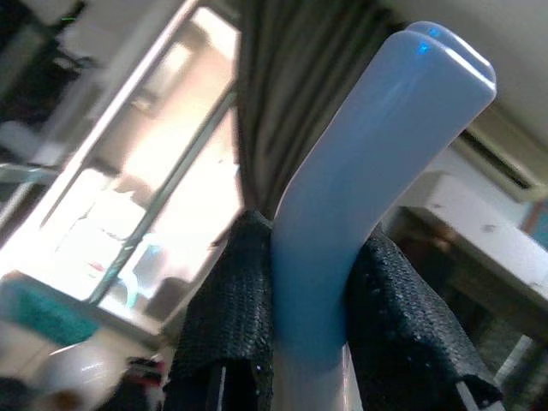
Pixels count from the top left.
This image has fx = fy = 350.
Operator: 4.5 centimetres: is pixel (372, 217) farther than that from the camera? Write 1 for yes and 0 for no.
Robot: 1
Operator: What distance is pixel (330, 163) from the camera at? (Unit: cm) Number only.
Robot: 7.2
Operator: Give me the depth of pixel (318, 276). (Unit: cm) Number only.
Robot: 7.6
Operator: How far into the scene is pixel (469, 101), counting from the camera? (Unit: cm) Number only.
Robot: 6.9
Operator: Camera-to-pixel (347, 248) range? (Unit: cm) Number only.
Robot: 7.6
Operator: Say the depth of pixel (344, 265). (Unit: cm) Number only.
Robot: 7.6
